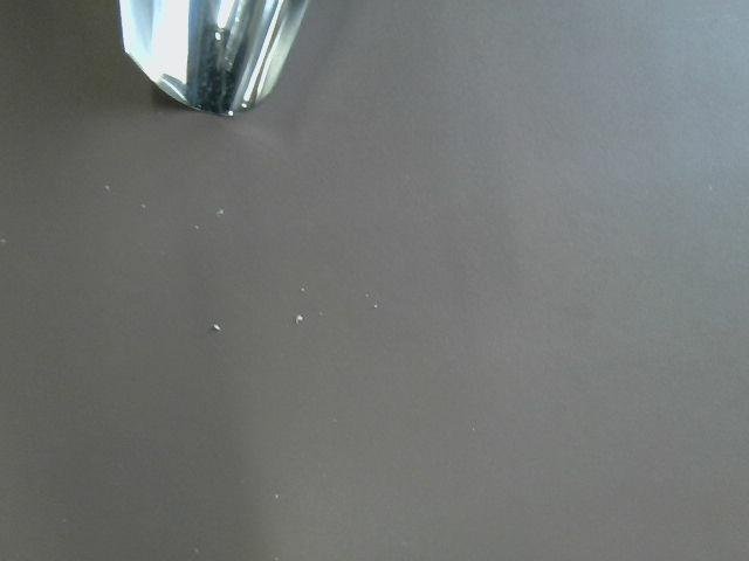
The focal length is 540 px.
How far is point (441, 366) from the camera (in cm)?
27.3
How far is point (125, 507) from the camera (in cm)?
26.2
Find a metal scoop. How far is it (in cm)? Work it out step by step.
Location: (217, 48)
Edges: (131, 58), (286, 58)
Apparent size = 286 − 131 = 155 px
Actual size ≈ 6.8 cm
Distance from the camera = focal length × actual size ÷ apparent size = 540 × 6.8 ÷ 155 = 23.7 cm
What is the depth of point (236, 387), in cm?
26.6
